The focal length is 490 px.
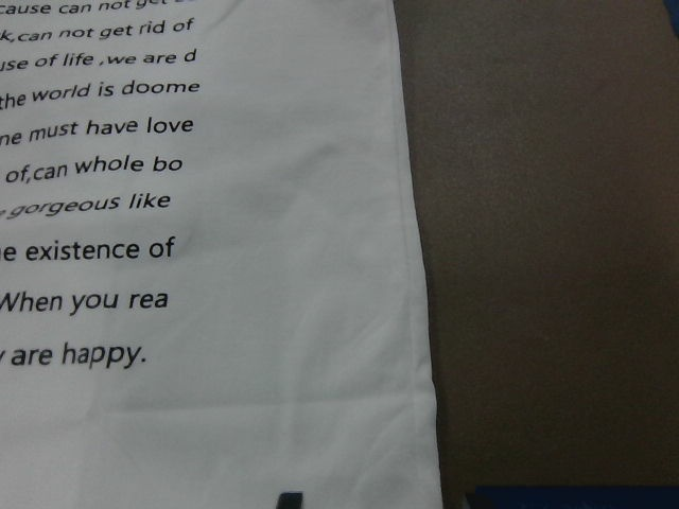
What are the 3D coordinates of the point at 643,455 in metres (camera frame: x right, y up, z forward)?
(0.103, -0.069, 0.165)

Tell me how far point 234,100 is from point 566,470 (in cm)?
21.0

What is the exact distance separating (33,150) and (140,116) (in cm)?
5.5

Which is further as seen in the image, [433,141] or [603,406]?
[433,141]

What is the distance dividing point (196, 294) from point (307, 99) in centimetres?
10.7

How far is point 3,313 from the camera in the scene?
205 mm

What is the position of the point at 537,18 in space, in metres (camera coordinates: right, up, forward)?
(0.098, 0.117, 0.245)

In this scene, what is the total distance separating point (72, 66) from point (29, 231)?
9.7cm

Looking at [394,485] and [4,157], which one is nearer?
[394,485]

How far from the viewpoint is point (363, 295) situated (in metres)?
0.20

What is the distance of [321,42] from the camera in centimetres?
25.0

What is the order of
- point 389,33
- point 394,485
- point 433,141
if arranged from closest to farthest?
point 394,485 < point 433,141 < point 389,33

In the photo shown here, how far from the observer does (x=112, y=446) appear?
18.1 cm

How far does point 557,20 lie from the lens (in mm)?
243

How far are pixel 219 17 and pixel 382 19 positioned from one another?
0.09 metres

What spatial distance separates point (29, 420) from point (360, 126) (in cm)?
18.2

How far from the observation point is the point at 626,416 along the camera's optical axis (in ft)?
0.56

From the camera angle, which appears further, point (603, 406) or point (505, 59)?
point (505, 59)

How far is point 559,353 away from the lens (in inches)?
7.13

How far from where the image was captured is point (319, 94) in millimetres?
237

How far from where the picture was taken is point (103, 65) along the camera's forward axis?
254 millimetres

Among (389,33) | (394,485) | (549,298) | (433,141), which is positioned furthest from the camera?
(389,33)

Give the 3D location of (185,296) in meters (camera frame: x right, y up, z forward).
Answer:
(-0.064, -0.018, 0.202)
